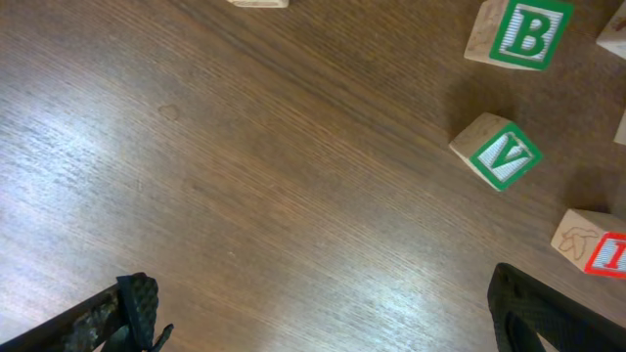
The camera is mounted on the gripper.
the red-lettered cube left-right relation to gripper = right
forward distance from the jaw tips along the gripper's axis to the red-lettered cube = 82 mm
